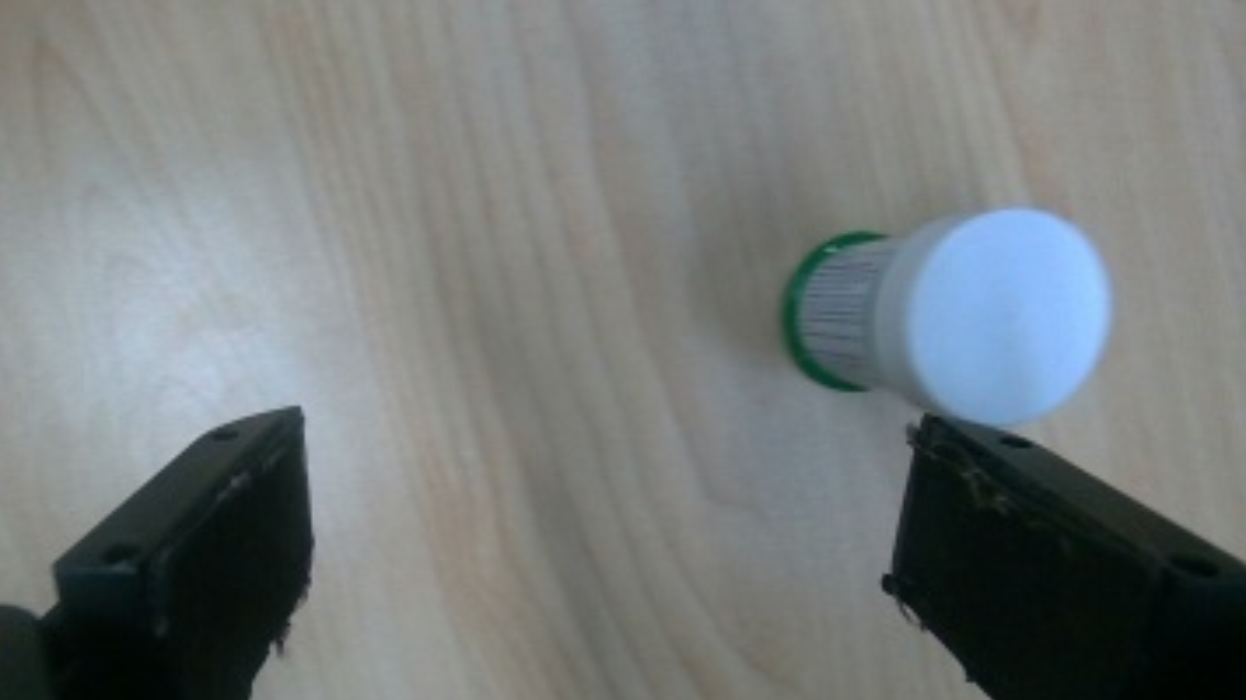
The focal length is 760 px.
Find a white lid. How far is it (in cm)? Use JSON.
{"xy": [995, 288], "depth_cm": 13.5}
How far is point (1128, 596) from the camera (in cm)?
6.4
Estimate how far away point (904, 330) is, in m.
0.136
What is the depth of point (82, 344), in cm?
17.3
